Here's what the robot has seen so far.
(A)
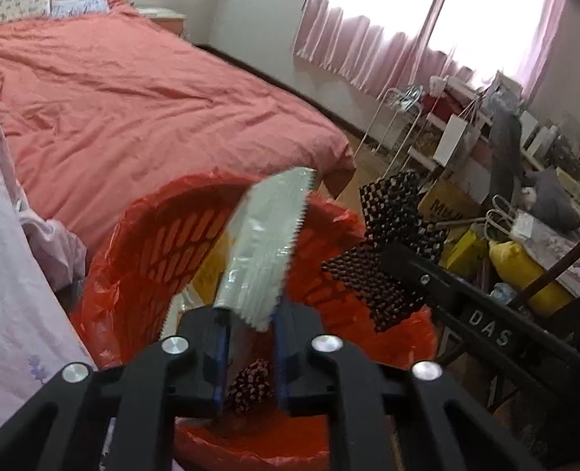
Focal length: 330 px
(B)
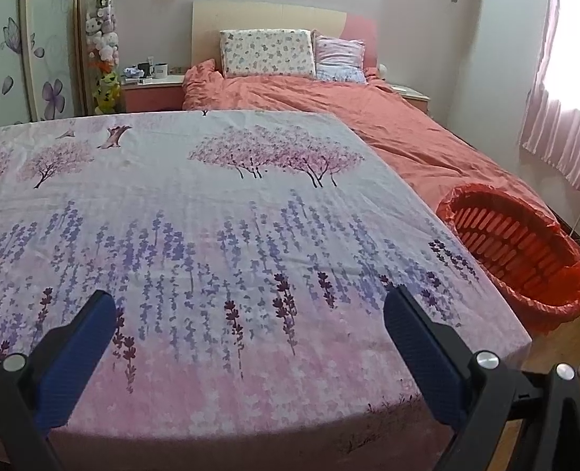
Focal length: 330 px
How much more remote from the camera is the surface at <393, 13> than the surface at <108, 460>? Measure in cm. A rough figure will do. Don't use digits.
Two hundred seven centimetres.
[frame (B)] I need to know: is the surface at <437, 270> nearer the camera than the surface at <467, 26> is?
Yep.
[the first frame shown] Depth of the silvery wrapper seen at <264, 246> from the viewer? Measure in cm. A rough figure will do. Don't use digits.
Eleven centimetres.
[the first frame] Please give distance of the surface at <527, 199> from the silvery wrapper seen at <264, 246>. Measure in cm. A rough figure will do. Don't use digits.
One hundred twenty-seven centimetres.
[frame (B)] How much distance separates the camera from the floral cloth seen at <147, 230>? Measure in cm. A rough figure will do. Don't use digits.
Twenty-nine centimetres.
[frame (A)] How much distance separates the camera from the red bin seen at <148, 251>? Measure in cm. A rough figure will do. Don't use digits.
Twenty-seven centimetres.
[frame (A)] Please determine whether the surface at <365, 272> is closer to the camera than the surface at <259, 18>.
Yep.
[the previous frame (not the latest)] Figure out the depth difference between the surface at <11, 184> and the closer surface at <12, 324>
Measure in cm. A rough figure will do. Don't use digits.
Twenty-one centimetres.
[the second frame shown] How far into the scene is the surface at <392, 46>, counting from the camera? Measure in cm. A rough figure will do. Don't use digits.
Two hundred forty-one centimetres.
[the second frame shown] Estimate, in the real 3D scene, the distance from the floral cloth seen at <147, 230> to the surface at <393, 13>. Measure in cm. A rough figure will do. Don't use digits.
Two hundred eighty-eight centimetres.
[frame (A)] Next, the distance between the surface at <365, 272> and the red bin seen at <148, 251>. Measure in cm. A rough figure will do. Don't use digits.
Nineteen centimetres.
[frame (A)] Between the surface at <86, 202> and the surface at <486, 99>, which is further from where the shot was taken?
The surface at <486, 99>.
